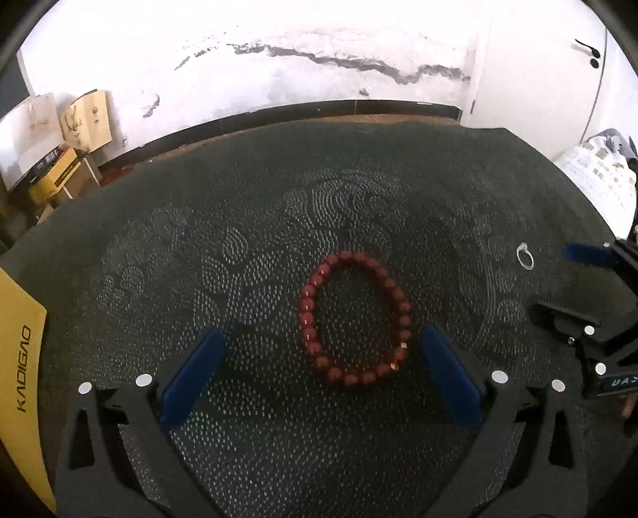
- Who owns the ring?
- Can't tell from the photo.
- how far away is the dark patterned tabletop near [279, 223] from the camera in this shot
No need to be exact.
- ~15 cm
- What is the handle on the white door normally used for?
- It is used to open and close the door.
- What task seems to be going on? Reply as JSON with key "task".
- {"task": "possibly picking up the beaded bracelet with a gripper"}
